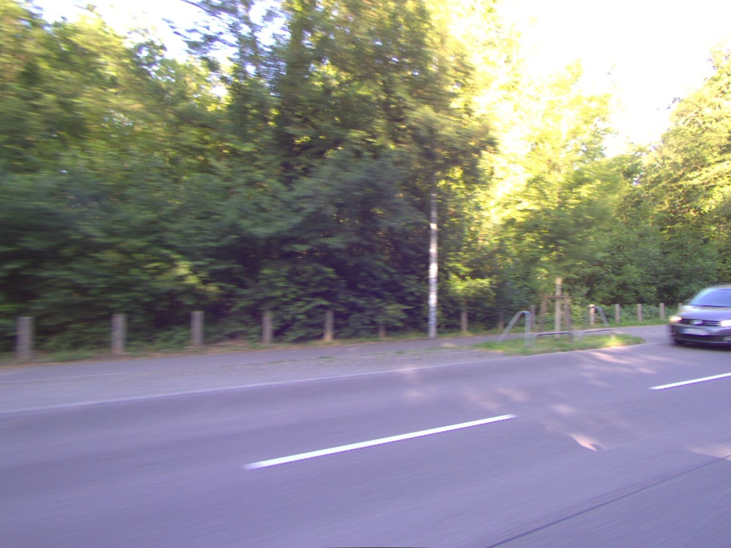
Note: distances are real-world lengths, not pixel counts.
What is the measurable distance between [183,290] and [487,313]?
9861 millimetres

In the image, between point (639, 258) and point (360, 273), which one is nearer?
point (360, 273)

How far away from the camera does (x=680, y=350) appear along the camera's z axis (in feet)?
31.8

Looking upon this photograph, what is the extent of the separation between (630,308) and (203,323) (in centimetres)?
1837

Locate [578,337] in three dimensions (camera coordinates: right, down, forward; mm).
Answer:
(5453, 1551, 11302)

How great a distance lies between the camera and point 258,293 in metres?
11.4

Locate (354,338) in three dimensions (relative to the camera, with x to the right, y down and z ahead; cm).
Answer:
(-29, 169, 1228)

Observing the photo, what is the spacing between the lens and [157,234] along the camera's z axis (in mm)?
10849

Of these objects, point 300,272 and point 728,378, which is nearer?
point 728,378

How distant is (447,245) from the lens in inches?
627

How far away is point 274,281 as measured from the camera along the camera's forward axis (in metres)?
11.5

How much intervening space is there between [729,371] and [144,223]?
40.5 feet

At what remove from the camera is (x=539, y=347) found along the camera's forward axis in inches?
396

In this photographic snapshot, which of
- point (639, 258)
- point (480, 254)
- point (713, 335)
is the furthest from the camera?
point (639, 258)

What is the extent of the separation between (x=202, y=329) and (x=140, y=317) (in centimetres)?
149

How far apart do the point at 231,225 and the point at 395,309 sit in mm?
4933

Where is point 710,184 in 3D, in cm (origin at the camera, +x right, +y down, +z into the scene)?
(1943, -483, 2464)

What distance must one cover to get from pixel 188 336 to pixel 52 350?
2616mm

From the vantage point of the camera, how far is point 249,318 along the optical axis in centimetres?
1189

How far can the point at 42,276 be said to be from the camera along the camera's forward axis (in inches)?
376

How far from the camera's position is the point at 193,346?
10.5 m

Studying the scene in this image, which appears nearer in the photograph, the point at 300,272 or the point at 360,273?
the point at 300,272

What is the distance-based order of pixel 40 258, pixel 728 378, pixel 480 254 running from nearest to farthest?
pixel 728 378
pixel 40 258
pixel 480 254
